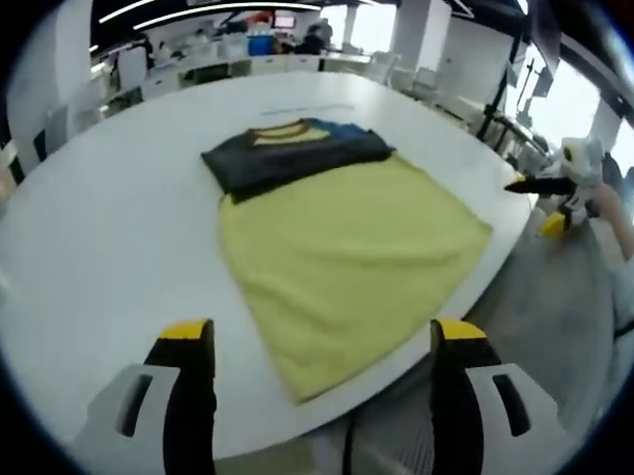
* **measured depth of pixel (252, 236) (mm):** 238
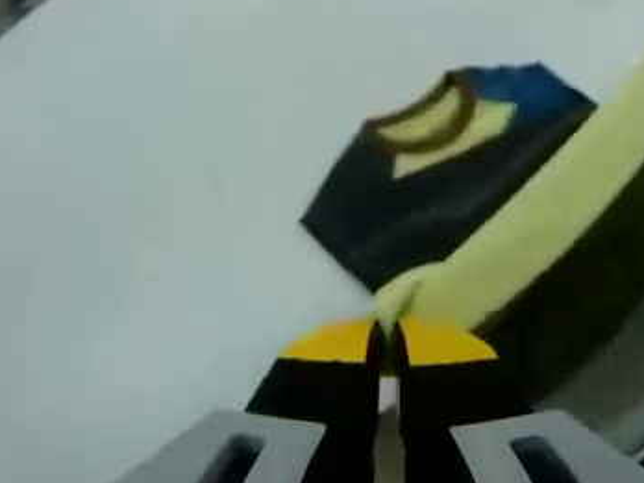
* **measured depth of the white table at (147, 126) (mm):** 457
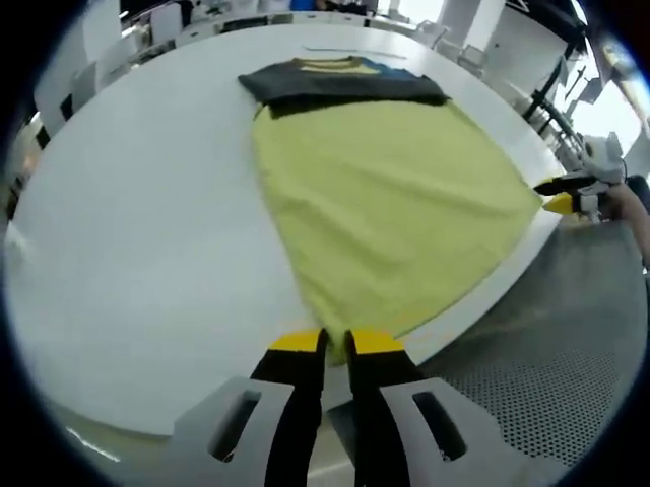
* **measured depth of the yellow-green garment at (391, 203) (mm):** 170
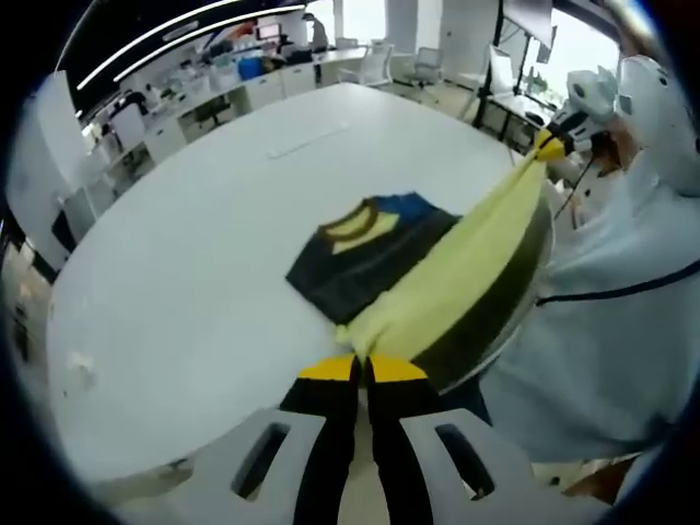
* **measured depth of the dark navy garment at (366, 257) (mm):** 420
